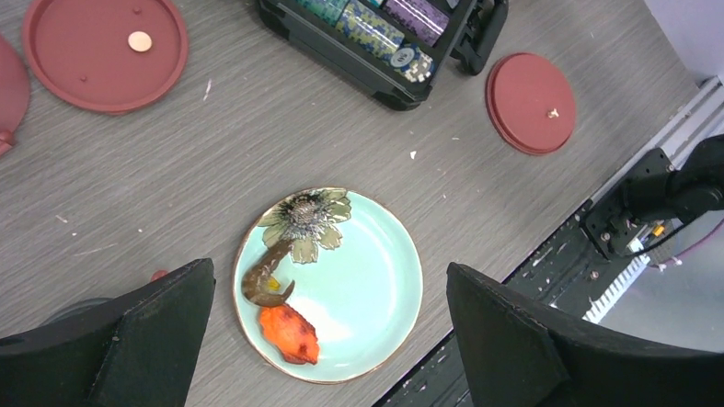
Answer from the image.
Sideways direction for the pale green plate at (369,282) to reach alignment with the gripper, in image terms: left.
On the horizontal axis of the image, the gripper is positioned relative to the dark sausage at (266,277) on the right.
